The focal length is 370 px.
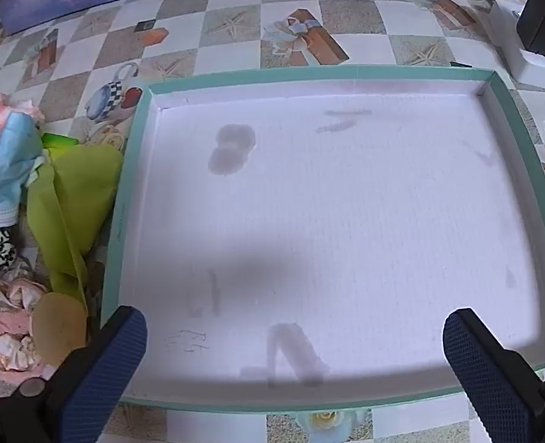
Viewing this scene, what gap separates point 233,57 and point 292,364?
26.6cm

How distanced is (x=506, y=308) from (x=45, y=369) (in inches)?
12.65

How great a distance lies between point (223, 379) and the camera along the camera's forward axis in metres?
0.206

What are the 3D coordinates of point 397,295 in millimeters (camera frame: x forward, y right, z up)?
(217, 77, -47)

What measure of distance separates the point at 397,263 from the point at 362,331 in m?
0.049

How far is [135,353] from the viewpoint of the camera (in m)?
0.098

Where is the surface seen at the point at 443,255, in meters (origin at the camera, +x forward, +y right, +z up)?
(0.224, 0.112, -0.024)

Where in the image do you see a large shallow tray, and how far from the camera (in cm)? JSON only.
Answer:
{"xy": [534, 164], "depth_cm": 21.9}

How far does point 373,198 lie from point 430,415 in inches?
5.85

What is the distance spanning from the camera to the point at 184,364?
0.695 feet

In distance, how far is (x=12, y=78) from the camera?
14.33 inches

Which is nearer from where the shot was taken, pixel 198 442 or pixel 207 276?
pixel 198 442

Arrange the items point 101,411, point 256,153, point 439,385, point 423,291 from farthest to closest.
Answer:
point 256,153, point 423,291, point 439,385, point 101,411

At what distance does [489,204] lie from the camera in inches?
9.23

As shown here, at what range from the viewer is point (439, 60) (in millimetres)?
298

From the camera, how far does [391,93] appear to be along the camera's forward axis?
0.279m

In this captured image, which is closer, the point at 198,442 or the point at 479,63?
the point at 198,442

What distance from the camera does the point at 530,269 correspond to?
8.33 inches
